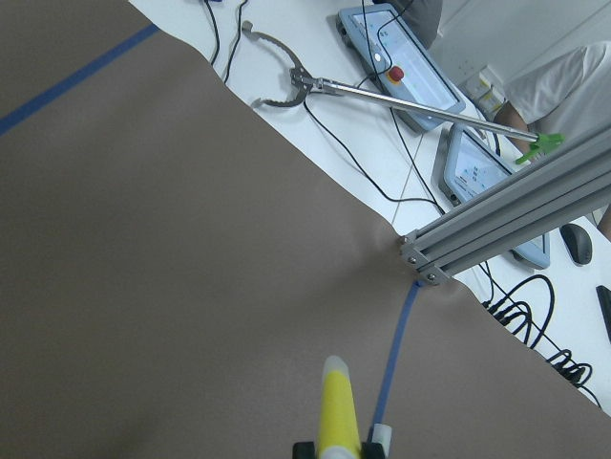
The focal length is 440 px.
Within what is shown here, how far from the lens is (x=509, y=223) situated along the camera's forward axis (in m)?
0.45

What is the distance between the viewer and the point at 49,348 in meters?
0.29

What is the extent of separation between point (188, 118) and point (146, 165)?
79mm

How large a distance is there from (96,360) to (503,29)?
2332 mm

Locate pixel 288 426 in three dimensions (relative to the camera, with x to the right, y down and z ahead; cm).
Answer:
(-1.4, 15.9, 36.2)

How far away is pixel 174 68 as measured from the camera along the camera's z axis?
1.510ft

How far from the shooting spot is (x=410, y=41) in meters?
0.99

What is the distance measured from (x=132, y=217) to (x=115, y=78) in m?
0.14

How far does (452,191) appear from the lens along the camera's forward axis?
0.84 m

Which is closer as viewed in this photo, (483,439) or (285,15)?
(483,439)

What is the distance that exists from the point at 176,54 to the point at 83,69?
10.1 cm

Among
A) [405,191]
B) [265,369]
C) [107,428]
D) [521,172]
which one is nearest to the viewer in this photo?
[107,428]

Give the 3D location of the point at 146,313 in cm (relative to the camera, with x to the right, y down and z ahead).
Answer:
(-12.2, 6.3, 33.9)

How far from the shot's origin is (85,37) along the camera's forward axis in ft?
1.37

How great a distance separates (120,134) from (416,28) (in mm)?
929

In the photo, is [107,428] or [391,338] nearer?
[107,428]

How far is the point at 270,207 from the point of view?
45.6 cm

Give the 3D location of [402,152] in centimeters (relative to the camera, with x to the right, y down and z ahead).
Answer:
(18.4, -14.9, 84.1)

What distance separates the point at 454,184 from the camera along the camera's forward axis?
84.2cm

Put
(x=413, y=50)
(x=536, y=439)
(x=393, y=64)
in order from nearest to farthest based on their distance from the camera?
1. (x=536, y=439)
2. (x=393, y=64)
3. (x=413, y=50)

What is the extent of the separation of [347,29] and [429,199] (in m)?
0.37

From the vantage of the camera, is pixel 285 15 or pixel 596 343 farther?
pixel 596 343

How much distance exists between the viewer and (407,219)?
0.76 m
